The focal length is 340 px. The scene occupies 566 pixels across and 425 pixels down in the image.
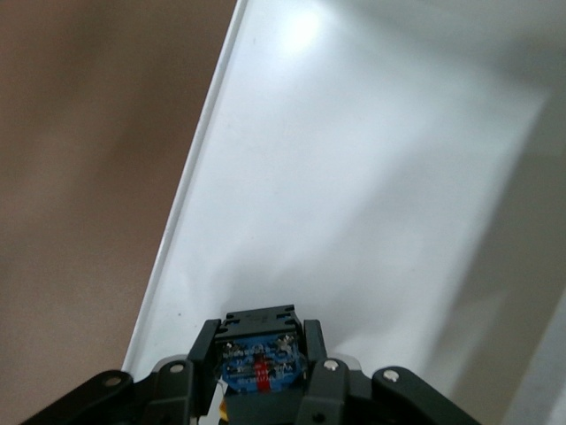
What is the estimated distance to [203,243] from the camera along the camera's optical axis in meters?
0.212

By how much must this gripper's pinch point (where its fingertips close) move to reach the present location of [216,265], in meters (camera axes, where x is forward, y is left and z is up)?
(0.046, 0.031, 0.028)

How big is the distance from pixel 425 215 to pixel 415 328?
0.068m

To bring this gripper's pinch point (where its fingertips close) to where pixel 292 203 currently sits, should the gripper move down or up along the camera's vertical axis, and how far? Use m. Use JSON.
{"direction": "up", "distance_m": 0.066}

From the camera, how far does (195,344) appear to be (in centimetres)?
13.5

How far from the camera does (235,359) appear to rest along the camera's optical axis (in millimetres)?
137

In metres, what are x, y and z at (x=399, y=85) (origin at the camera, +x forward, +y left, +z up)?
(0.194, -0.065, 0.073)

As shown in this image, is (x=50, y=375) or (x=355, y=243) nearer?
(x=355, y=243)

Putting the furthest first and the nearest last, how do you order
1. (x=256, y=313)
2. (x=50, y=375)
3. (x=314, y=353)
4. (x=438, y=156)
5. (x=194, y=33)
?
(x=50, y=375), (x=194, y=33), (x=438, y=156), (x=256, y=313), (x=314, y=353)

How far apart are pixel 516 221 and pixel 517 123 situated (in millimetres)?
56

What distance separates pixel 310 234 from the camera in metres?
0.202

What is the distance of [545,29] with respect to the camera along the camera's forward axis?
18.7 cm

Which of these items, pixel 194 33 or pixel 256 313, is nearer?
pixel 256 313

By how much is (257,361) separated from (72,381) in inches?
7.89

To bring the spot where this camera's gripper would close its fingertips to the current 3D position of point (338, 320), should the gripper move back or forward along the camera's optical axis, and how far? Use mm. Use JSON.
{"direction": "forward", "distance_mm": 40}

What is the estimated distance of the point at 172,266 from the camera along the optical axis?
8.60 inches

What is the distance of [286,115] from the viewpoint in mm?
200

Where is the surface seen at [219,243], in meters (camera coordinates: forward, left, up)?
(0.209, 0.040, -0.018)

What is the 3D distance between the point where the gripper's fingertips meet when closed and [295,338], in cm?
2.9

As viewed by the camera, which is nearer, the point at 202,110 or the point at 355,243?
the point at 355,243

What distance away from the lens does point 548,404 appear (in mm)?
207

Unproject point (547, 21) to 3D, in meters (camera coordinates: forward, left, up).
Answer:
(0.187, -0.144, 0.106)

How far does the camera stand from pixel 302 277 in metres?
0.203

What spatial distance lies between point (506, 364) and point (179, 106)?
26.2 centimetres

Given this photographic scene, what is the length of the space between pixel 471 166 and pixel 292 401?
0.157 metres

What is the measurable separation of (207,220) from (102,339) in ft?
0.429

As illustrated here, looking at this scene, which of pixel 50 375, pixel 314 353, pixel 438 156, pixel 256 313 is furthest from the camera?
pixel 50 375
